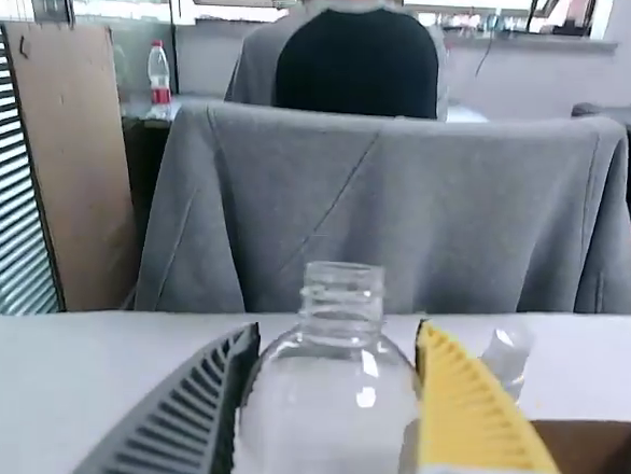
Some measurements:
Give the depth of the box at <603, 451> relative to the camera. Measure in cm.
30.9
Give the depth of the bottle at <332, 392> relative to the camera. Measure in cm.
10.5
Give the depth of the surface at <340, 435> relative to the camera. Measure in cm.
10.1
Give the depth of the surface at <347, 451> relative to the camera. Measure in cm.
10.0
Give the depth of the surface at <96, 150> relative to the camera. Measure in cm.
103.7
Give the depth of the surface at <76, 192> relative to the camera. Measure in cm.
95.3
